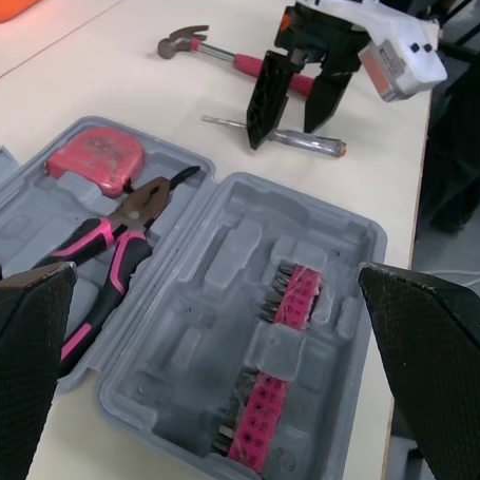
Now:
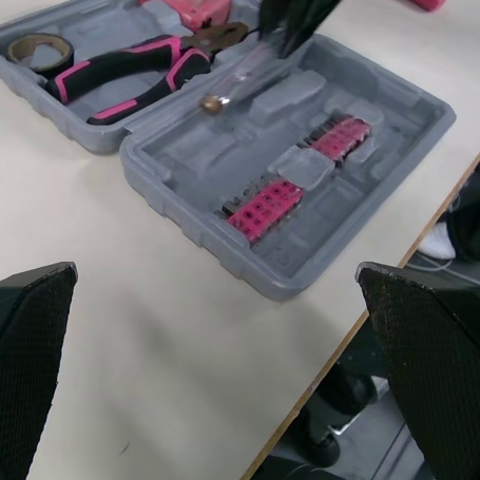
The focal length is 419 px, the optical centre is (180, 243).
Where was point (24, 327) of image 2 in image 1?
on the gripper
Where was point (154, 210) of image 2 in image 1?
[147, 454]
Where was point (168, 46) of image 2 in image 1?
[100, 236]
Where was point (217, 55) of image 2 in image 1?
[152, 227]
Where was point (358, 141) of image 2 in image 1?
[315, 297]
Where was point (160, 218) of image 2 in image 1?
[157, 463]
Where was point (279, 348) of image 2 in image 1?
out of view
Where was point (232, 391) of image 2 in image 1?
out of view
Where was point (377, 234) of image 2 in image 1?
[362, 396]
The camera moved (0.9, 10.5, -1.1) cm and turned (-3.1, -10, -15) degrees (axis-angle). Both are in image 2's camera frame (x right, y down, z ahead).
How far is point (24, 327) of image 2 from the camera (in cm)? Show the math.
Same point in image 1: it moves with the camera, so can't triangulate
Estimated depth ≈ 7.1 cm
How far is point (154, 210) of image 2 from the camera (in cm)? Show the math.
Same point in image 1: (147, 454)
Lens distortion: small
With the camera's turn undone = (147, 454) rotated by (3.1, 10, 15) degrees = (170, 419)
Parallax in y = 419 − 210 = 209 px
Pixels from centre = 419 − 243 = 176 px
Depth = (focal length × move down − pixels from centre × move ahead) / parallax = (419 × 10.5 − 176 × (-1.1)) / 209 = (4399.5 − (-193.6)) / 209 = 4593.1 / 209 = 22.0 cm
